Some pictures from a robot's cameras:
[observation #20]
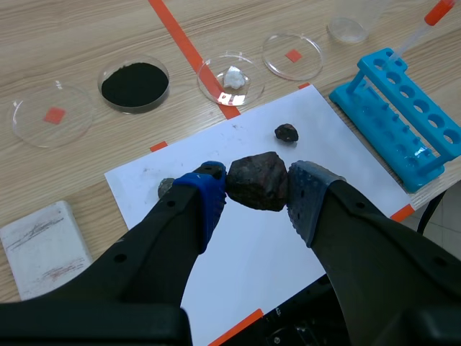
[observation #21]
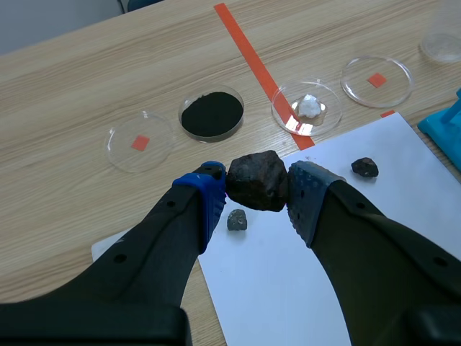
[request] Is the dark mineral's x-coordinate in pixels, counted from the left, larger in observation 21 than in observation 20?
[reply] Yes.
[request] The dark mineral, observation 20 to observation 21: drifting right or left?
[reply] Right.
